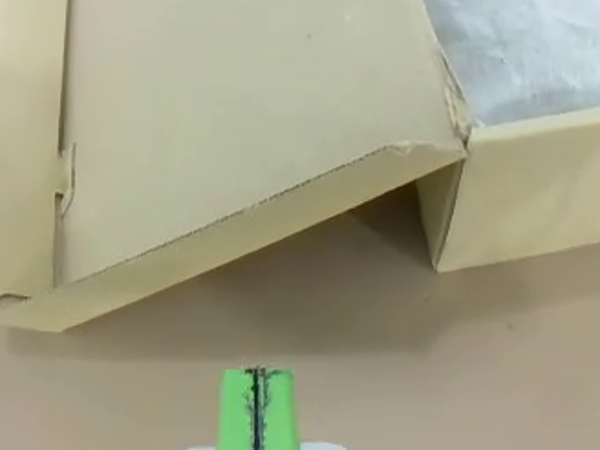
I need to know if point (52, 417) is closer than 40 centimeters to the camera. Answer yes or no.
Yes.
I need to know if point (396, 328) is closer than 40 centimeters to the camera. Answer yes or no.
Yes.
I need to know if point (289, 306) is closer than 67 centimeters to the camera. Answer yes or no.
Yes.
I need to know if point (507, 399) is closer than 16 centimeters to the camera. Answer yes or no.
No.
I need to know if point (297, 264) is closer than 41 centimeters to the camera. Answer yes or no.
Yes.
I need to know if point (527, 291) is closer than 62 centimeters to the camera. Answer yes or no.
Yes.
